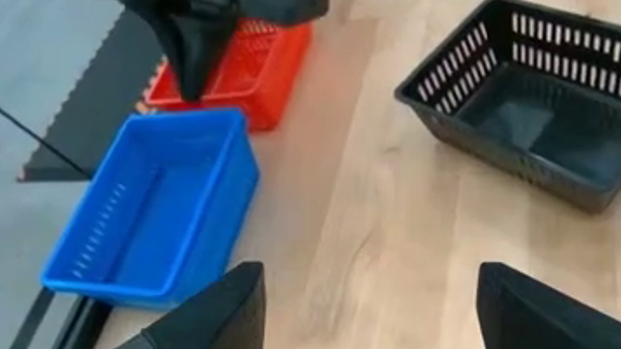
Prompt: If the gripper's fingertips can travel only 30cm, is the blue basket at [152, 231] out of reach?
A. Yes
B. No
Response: A

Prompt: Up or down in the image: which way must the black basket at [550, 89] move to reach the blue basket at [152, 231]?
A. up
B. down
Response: B

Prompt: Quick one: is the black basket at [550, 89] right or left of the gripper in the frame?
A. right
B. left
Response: A

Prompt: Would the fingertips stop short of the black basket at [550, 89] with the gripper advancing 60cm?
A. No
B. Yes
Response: A

